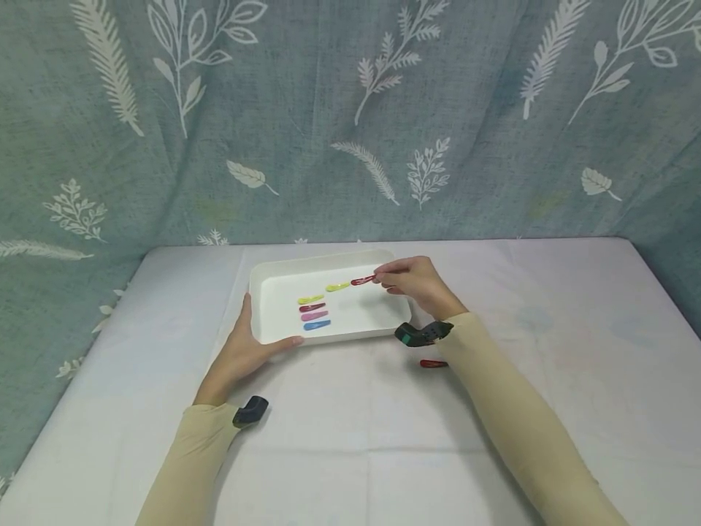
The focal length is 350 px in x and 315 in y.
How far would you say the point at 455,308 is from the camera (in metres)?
0.469

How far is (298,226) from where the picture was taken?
28.30 inches

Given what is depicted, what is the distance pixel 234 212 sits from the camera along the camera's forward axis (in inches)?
27.77

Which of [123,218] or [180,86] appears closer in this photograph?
[180,86]

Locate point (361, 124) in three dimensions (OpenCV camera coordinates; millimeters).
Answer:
(18, -244, 557)

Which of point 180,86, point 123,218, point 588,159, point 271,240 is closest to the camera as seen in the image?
point 180,86

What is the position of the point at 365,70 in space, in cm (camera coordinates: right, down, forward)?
(2.0, -28.5, 46.9)

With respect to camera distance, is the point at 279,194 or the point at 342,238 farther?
the point at 342,238

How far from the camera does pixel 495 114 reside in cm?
53.1

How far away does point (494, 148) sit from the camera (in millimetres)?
572

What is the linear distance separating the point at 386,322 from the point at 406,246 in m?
0.201

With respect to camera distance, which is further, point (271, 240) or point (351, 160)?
point (271, 240)

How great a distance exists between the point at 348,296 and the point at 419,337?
0.677 feet

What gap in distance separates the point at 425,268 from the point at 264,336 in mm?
301

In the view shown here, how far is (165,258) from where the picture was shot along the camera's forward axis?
0.759 metres

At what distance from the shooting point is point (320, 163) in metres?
0.590

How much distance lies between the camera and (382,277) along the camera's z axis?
563 millimetres

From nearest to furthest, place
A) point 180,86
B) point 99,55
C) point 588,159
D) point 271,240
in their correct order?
point 99,55, point 180,86, point 588,159, point 271,240

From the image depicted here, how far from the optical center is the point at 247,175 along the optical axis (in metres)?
0.642

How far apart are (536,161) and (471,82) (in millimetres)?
192

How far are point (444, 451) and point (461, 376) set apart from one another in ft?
0.394

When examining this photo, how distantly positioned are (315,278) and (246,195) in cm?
21.7

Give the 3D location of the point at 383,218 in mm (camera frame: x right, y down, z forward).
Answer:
(66, -98, 697)
